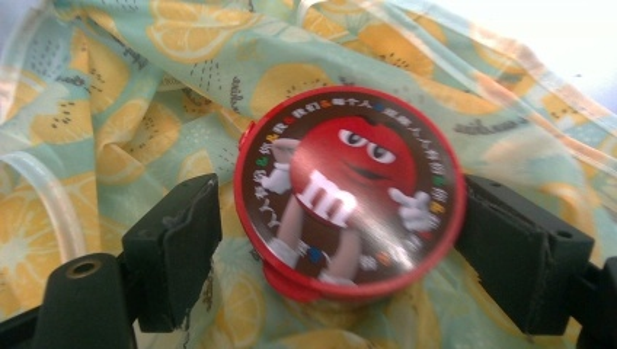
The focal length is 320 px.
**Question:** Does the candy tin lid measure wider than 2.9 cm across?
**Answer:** Yes

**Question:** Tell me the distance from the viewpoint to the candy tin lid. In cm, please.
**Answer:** Roughly 8.4 cm

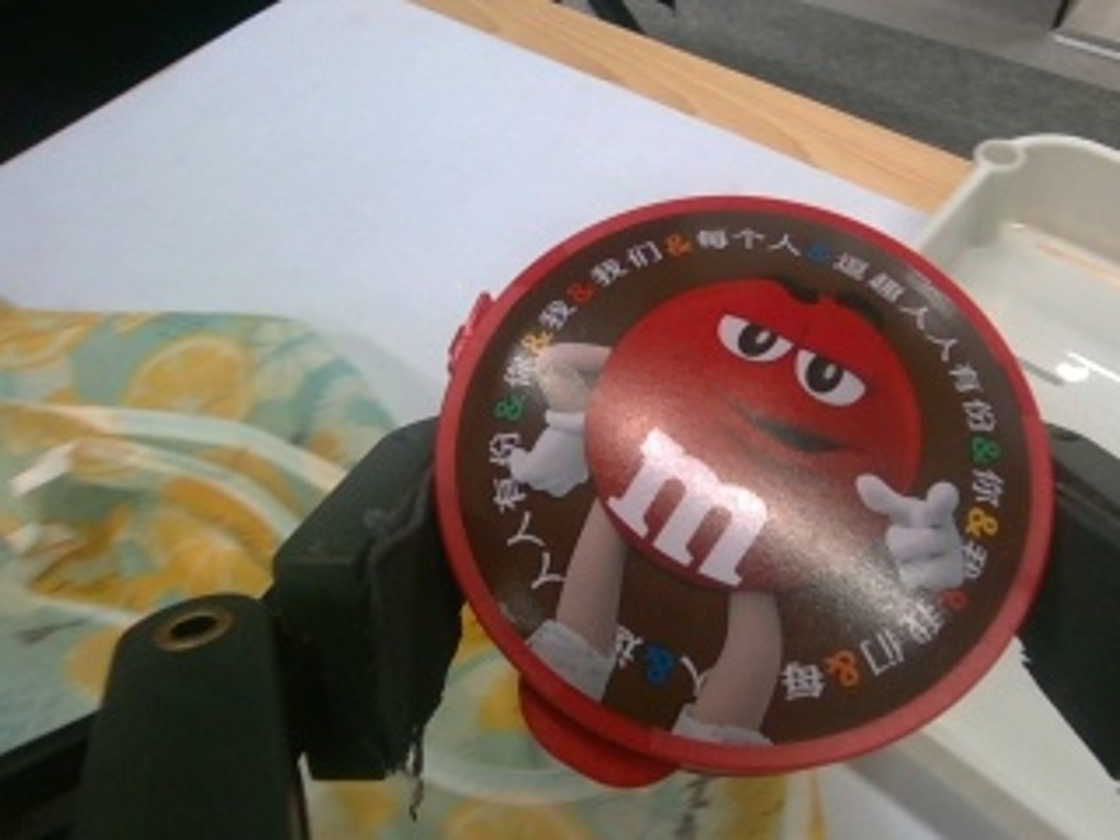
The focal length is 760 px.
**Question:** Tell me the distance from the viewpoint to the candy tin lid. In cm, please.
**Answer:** Roughly 8.0 cm

